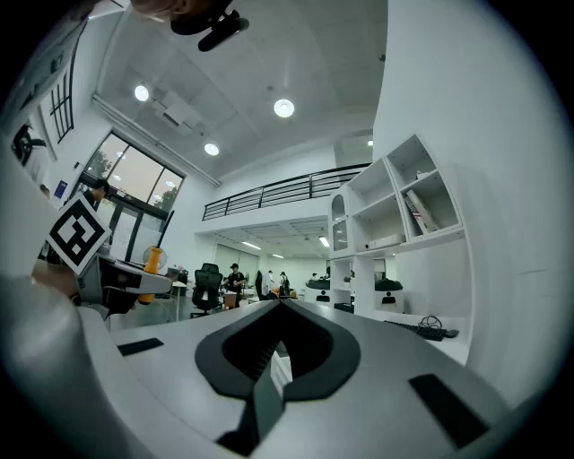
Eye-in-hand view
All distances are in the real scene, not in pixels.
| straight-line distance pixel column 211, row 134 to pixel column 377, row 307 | 6.2 m |
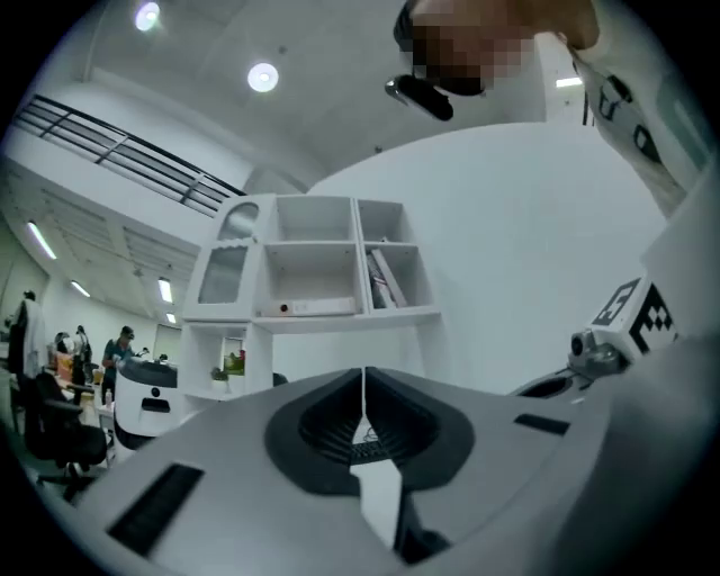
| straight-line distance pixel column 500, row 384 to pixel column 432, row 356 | 0.3 m |
